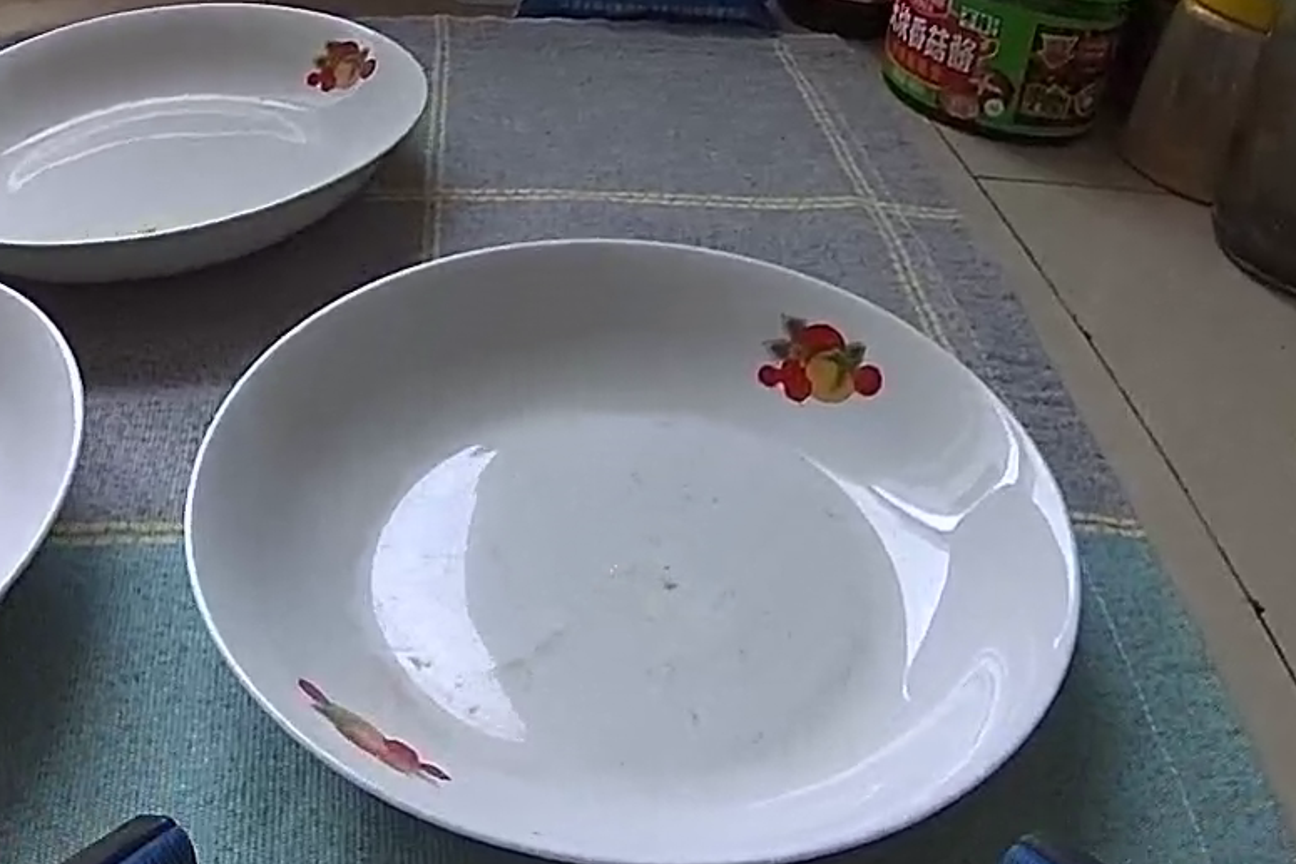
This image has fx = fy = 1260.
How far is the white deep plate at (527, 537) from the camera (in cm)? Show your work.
Actual size ≈ 18.2 cm
Opposite edges: (188, 556), (1074, 556)
Size in pixels = 1074 - 188 = 886 px
Depth = focal length × actual size / size in pixels = 1260 × 18.2 / 886 = 25.9 cm
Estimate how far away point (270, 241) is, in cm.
34.1
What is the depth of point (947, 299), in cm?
37.1
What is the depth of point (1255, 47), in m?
0.403
